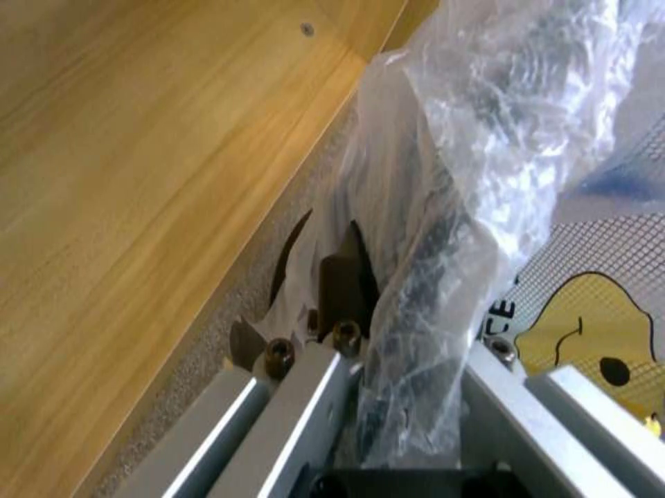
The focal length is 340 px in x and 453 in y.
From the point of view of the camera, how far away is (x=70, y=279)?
230 mm

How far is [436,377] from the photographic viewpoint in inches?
3.55

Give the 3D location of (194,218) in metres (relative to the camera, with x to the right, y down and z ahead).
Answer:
(-0.111, -0.021, 0.273)

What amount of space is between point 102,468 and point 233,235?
6.52 inches

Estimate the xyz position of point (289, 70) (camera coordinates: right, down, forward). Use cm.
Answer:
(-4.3, -14.0, 34.5)

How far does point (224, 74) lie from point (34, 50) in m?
0.14

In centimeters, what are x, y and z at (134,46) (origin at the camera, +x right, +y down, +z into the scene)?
(-17.2, -13.5, 29.1)

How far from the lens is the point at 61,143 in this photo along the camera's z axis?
9.85 inches

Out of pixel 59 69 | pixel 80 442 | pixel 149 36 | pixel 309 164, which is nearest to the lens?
pixel 80 442

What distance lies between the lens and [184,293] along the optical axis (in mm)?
256

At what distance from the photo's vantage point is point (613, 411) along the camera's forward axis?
76mm

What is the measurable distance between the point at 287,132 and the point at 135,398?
0.21 m

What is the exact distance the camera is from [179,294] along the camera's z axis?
25.5 centimetres

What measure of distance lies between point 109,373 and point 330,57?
11.96 inches

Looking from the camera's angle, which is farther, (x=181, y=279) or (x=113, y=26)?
(x=113, y=26)

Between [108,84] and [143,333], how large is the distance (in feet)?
0.52

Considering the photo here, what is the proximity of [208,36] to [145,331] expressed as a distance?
215 millimetres

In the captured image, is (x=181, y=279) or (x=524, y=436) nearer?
(x=524, y=436)

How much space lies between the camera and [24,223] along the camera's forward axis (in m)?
0.23

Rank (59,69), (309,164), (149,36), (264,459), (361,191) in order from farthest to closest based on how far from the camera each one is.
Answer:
(309,164) → (149,36) → (59,69) → (361,191) → (264,459)

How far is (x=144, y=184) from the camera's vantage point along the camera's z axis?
26.4 centimetres

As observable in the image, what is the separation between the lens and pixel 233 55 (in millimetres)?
326

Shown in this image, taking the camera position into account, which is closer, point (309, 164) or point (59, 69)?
point (59, 69)
